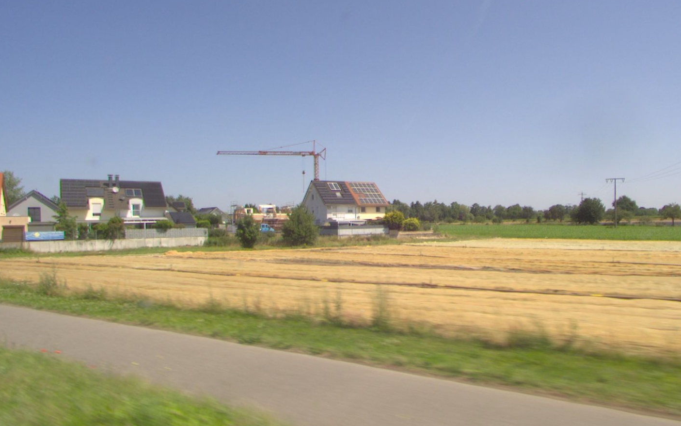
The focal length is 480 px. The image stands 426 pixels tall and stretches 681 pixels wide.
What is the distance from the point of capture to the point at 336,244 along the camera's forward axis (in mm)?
72082

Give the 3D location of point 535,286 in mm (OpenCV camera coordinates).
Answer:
(7727, 2788, 18063)

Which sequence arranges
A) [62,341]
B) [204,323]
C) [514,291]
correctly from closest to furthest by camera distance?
[62,341]
[204,323]
[514,291]

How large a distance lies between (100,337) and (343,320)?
4.47 m

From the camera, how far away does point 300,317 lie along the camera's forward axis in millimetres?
9794

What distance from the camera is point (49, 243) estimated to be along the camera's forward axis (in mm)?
64982

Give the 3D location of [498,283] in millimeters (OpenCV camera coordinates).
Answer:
(6926, 2950, 20211)

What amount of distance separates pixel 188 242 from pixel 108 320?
2523 inches

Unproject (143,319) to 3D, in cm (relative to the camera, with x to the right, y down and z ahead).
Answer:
(-421, 220, 1063)

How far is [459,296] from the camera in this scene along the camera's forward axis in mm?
16114

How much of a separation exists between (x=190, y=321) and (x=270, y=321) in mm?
1832

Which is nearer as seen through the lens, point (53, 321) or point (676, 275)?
point (53, 321)

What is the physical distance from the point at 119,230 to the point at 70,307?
60.8 metres

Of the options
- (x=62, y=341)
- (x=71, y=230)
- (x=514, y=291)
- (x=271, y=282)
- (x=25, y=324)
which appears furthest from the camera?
(x=71, y=230)

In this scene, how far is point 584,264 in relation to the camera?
30076 mm

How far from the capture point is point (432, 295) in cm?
1571

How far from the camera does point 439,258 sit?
39.6 m

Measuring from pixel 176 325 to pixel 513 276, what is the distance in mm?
18327

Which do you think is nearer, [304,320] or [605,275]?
[304,320]

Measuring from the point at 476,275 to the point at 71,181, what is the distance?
76.1 meters

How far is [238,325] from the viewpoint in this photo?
9442 millimetres

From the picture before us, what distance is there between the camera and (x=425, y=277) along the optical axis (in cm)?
2272

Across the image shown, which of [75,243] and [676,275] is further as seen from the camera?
[75,243]
